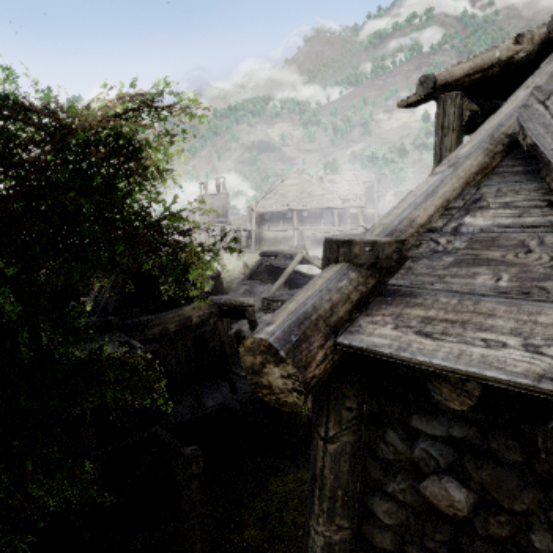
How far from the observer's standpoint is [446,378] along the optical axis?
2.89m

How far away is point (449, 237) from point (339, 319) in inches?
39.0

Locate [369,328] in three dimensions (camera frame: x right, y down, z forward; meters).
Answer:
(0.52, 0.31, 3.11)

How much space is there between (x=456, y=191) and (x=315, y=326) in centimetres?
174

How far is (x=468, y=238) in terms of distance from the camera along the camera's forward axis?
11.7ft

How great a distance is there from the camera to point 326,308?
10.8ft

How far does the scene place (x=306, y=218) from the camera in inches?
2271

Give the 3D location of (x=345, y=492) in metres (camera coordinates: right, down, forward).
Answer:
(0.47, 1.56, 3.77)

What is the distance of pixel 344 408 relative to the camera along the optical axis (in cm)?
369

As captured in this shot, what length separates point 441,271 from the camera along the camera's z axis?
11.0 feet

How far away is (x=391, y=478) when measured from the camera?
363cm

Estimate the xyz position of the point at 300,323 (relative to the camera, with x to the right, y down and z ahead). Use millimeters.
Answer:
(128, 294, 3202)

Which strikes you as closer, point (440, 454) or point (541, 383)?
point (541, 383)

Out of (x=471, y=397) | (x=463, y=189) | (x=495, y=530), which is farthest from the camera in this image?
(x=463, y=189)

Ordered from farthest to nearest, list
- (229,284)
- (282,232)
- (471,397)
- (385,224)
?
1. (282,232)
2. (229,284)
3. (385,224)
4. (471,397)

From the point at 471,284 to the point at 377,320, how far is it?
56 cm

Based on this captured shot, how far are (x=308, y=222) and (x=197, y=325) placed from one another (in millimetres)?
37014

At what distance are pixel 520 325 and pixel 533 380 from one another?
38 cm

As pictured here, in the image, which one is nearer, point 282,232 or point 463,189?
point 463,189

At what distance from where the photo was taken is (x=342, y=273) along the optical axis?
350cm

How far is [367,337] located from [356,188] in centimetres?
7574

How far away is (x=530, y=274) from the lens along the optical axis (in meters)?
3.02

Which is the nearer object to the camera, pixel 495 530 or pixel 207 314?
pixel 495 530
